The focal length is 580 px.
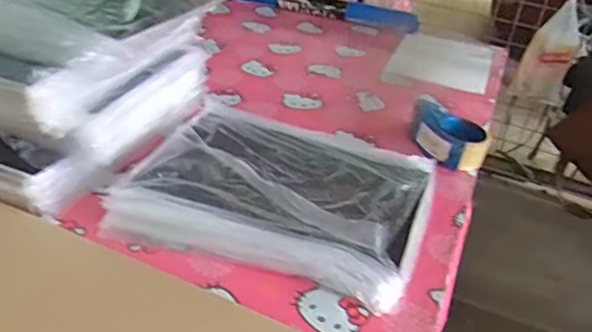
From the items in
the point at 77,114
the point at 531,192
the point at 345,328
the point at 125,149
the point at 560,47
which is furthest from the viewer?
the point at 531,192

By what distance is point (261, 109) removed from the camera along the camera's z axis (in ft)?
3.766

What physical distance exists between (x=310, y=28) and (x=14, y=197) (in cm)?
95.1

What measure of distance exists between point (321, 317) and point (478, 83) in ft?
2.971

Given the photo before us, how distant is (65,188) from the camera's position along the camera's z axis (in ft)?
2.549

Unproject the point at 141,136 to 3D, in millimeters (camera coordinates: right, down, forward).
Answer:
(-239, -46, 905)

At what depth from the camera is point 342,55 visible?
138.8 cm

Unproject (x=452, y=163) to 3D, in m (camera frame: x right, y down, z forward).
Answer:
(0.264, -0.003, 0.981)

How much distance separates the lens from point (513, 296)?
181.7cm

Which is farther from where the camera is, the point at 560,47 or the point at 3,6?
the point at 560,47

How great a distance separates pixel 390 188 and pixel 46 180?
18.53 inches

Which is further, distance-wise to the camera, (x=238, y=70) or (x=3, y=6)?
(x=238, y=70)

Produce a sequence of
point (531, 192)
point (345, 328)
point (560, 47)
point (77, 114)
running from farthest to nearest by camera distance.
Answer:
point (531, 192) > point (560, 47) > point (77, 114) > point (345, 328)

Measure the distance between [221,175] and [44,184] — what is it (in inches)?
8.99

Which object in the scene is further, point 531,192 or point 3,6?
point 531,192

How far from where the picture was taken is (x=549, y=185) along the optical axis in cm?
162.0

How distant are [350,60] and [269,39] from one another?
22.6 cm

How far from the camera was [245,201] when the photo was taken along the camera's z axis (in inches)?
30.32

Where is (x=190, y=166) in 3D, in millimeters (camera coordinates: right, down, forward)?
(-148, 1, 813)

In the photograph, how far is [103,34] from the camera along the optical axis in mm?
675

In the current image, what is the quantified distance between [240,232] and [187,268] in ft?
0.265

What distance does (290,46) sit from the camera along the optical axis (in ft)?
4.612

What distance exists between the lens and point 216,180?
2.628ft
